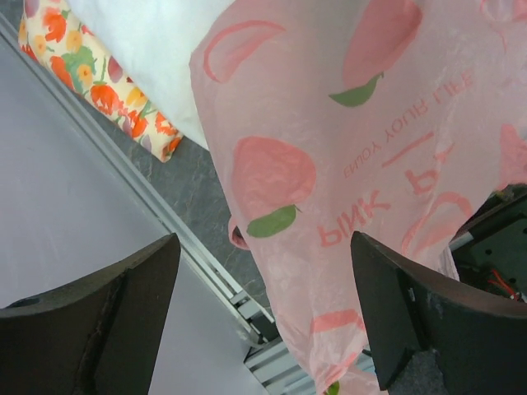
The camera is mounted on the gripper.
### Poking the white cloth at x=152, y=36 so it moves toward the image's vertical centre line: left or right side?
left

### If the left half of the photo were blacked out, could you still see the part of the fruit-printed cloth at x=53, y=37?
no

